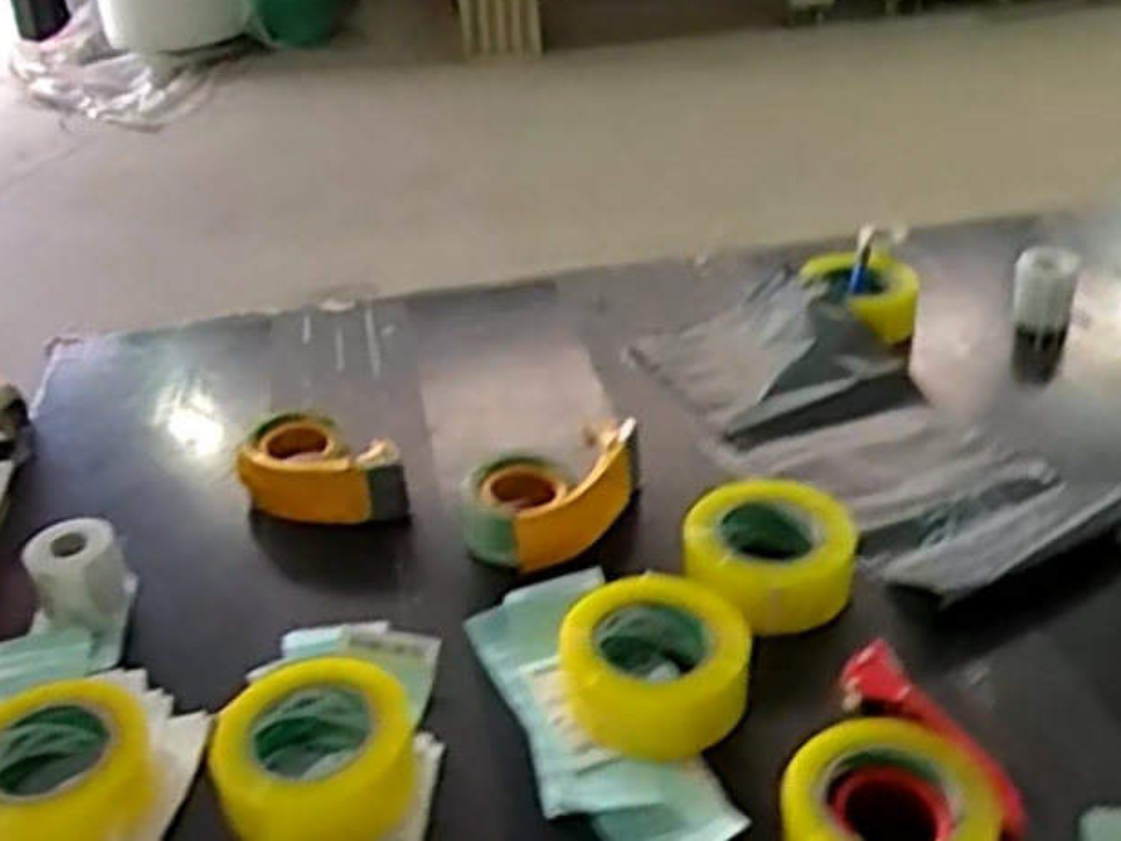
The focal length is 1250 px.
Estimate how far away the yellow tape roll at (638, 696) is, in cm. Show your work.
Edges: (557, 663), (751, 663)
Real size ≈ 13.7 cm
Apparent size = 751 - 557 = 194 px
Depth = focal length * real size / apparent size = 1250 * 13.7 / 194 = 88.3 cm
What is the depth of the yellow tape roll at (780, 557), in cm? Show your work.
Edges: (681, 550), (857, 550)
Real size ≈ 13.9 cm
Apparent size = 857 - 681 = 176 px
Depth = focal length * real size / apparent size = 1250 * 13.9 / 176 = 98.7 cm
